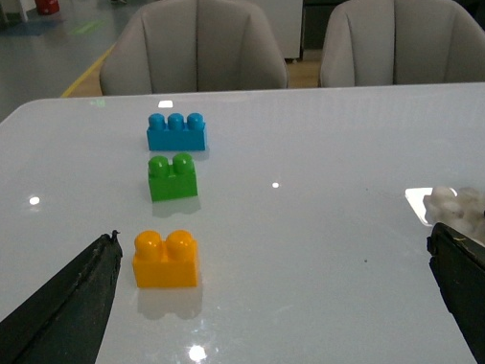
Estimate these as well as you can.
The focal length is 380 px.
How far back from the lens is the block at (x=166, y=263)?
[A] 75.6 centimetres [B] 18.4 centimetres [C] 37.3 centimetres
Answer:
[C] 37.3 centimetres
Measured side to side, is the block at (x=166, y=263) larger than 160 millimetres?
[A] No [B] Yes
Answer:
[A] No
